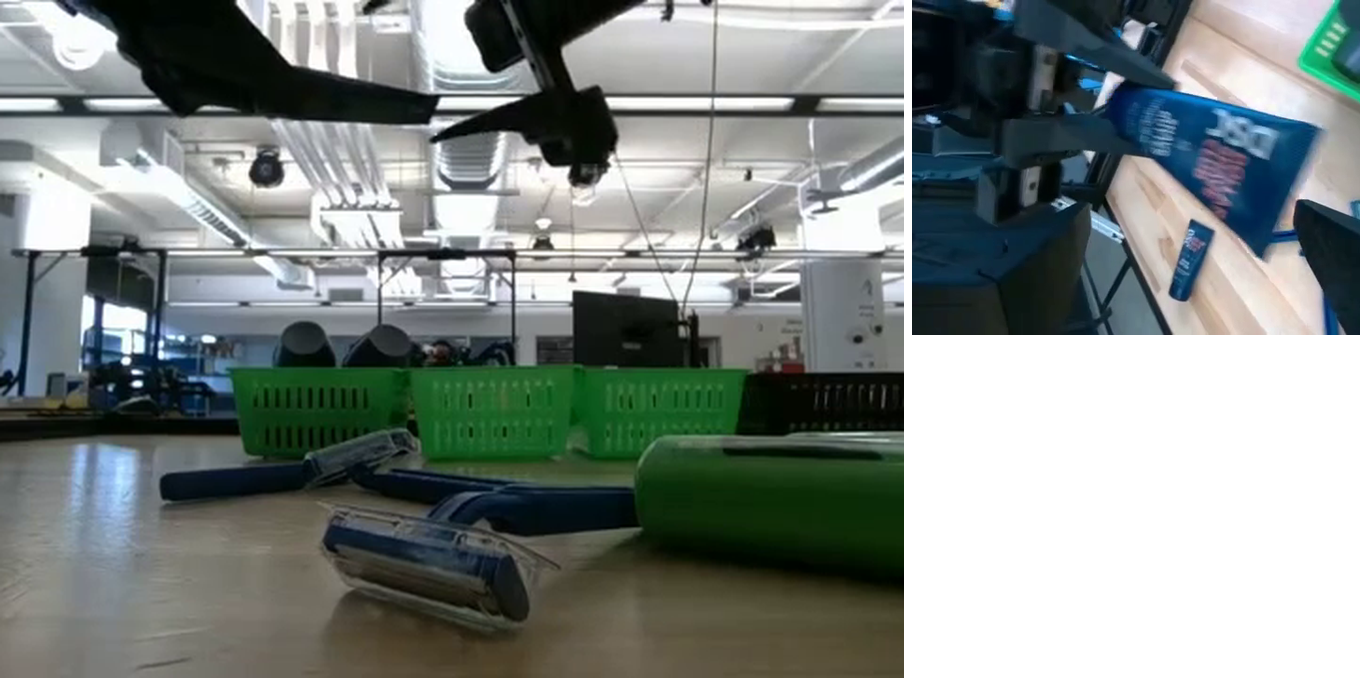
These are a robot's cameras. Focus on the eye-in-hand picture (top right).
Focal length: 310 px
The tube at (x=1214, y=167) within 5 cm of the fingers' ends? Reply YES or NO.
YES
